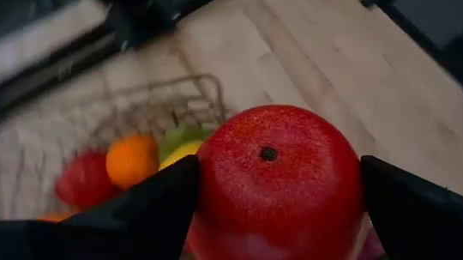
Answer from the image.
how much left or right till im lined up with the orange fruit at pixel 131,158
Answer in cm. -> I'd say 16.9 cm to the left.
how much left or right till im lined up with the red apple at pixel 278,220
Answer in cm. -> I'd say 0.3 cm to the left.
Along the tool's pointing axis, how far past the tip is the orange fruit at pixel 131,158? Answer in cm. -> About 21.1 cm along the axis.
Guess how far the red apple at pixel 278,220 is from the lens. Answer in cm. -> Depth: 9.1 cm.
